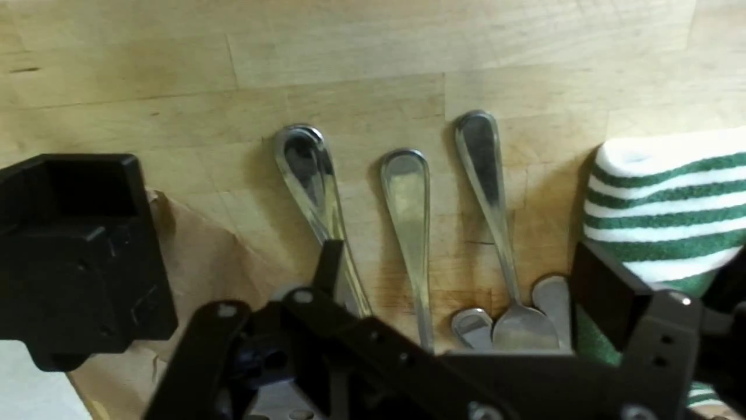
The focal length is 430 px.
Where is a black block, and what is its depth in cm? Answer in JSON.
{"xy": [88, 251], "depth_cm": 16.9}
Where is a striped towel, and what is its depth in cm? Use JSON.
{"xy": [670, 210], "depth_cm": 19.4}
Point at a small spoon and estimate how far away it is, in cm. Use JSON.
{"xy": [490, 170], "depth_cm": 20.3}
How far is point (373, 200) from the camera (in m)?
0.211
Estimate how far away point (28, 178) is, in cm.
18.1
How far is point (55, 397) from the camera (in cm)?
25.5
